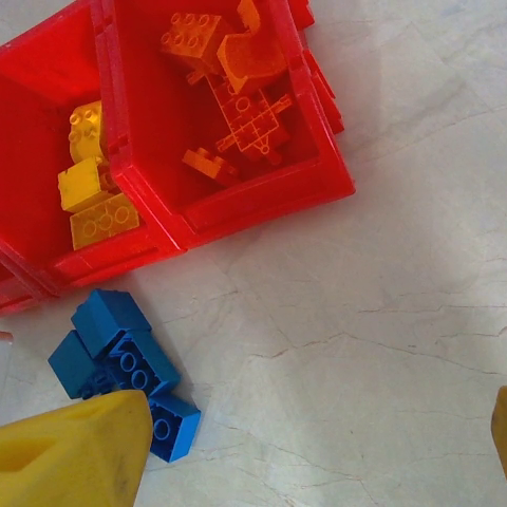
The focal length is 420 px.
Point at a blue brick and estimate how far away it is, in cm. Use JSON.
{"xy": [176, 417], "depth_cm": 27.0}
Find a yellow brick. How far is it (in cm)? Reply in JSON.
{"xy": [80, 187], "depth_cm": 30.7}
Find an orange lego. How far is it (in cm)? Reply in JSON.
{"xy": [209, 164], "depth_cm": 27.0}
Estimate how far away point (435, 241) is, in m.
0.250
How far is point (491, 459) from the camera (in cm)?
22.2
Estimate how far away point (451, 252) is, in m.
0.246
